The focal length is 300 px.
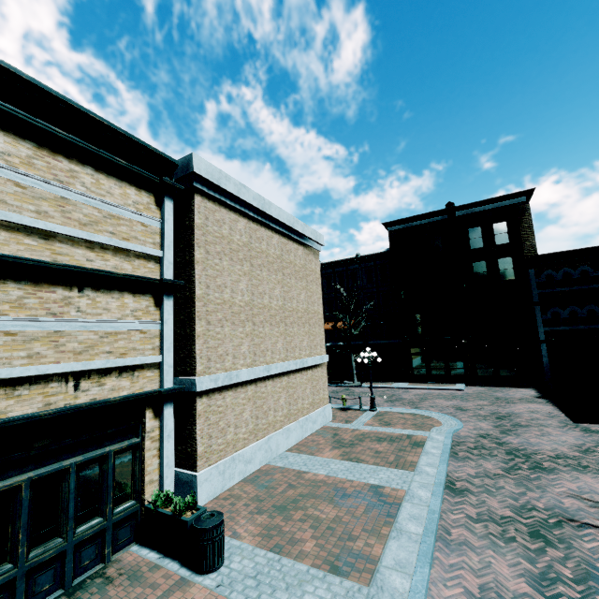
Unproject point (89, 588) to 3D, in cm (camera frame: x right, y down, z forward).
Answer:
(-403, 553, 574)

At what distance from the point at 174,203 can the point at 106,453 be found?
7.45m

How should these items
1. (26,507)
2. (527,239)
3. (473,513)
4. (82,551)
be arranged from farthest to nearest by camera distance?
(527,239), (473,513), (82,551), (26,507)

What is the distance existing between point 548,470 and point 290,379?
30.8 ft

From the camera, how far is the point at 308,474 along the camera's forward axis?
9992mm

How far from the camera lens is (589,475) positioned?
29.8 feet

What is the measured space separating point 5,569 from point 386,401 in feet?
63.2

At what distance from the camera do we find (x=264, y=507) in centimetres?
812

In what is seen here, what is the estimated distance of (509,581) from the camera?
5.48 meters

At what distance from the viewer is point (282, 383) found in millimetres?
12727

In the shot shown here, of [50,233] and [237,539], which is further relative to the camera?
[237,539]

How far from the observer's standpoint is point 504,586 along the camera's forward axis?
17.7 feet

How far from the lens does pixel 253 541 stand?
6.79m

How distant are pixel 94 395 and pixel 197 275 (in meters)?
4.24

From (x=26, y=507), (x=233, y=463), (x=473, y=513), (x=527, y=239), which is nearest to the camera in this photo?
(x=26, y=507)

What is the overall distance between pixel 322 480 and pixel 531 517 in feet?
17.7

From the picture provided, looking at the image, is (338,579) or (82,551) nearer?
(338,579)

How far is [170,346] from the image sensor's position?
7.99 metres

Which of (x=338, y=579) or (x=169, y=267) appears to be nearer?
(x=338, y=579)

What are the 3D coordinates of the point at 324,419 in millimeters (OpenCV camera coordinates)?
(1286, 6234, 15523)

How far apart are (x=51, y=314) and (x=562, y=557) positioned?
36.9ft

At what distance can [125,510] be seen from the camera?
6863mm

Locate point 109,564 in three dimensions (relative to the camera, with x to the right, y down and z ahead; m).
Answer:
(-4.02, 5.60, 6.32)
